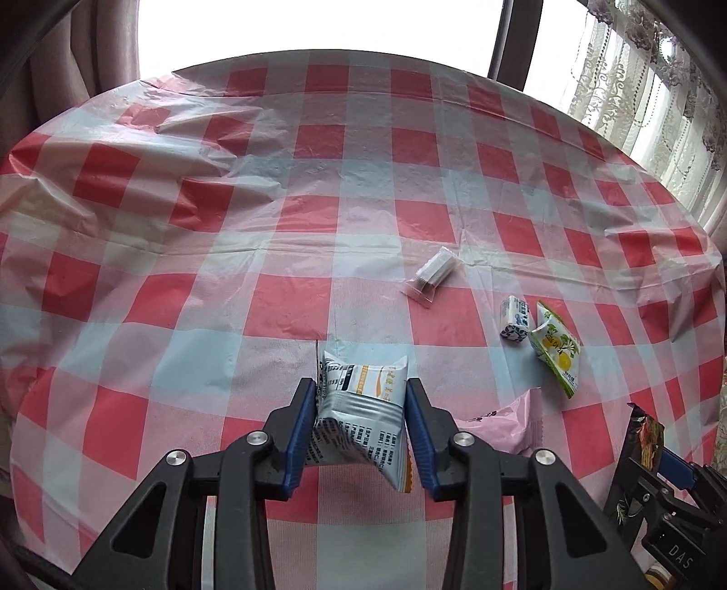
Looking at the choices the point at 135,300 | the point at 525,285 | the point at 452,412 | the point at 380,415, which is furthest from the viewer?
the point at 525,285

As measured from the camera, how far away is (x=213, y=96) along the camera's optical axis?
0.252 m

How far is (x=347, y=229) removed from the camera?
0.248m

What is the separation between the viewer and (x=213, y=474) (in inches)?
2.42

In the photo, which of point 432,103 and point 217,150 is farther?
point 432,103

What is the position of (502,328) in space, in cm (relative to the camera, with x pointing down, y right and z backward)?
(1.2, 11.0, -19.4)

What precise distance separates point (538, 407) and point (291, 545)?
166 mm

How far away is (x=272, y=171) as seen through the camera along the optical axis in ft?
0.894

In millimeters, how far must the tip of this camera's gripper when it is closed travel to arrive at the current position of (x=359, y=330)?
60

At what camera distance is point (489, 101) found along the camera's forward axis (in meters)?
0.288

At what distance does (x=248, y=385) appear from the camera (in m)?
0.155

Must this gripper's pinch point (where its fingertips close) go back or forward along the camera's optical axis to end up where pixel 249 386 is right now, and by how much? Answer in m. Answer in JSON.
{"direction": "forward", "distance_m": 0.024}

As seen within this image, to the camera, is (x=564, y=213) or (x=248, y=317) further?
(x=564, y=213)

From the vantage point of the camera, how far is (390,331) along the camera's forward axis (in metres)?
0.187

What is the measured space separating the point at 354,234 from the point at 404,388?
0.558 feet

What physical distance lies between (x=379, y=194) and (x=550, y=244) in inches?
8.16

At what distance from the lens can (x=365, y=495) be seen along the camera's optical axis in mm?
125

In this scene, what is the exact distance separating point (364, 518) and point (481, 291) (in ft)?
0.621

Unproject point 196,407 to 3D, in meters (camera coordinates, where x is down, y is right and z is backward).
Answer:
(0.056, -0.097, -0.142)

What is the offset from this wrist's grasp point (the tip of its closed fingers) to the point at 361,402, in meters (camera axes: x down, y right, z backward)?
(-0.002, 0.001, 0.031)

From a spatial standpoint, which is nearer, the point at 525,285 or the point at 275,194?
the point at 525,285

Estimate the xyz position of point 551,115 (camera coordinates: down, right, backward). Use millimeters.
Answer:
(-328, 318, -290)

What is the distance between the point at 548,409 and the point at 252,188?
0.332 m

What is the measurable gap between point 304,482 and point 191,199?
0.265 metres

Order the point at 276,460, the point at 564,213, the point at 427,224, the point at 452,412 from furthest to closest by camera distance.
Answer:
the point at 564,213 > the point at 427,224 > the point at 452,412 > the point at 276,460

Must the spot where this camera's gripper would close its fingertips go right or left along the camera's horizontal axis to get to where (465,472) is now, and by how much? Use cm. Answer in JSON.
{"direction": "right", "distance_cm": 2.9}

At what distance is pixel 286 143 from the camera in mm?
278
